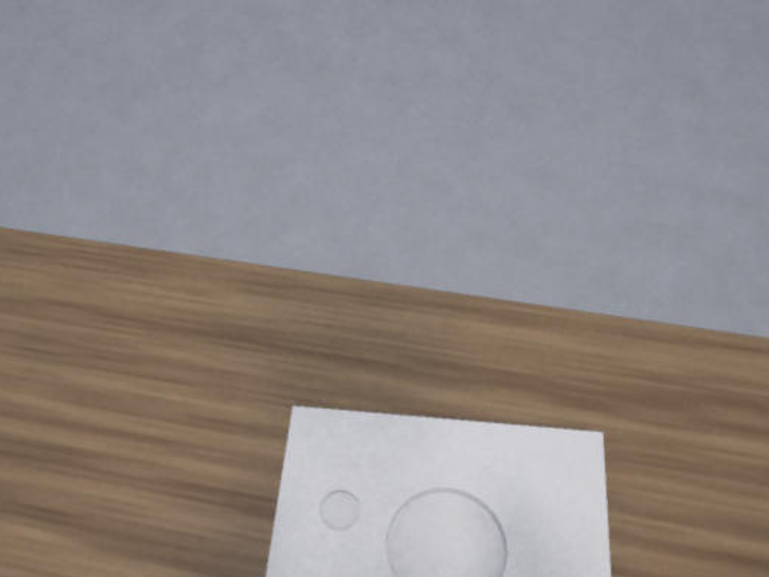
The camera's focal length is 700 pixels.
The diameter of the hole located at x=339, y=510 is 15 millimetres.
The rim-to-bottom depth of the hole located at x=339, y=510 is 3 millimetres.
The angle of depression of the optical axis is 58 deg.
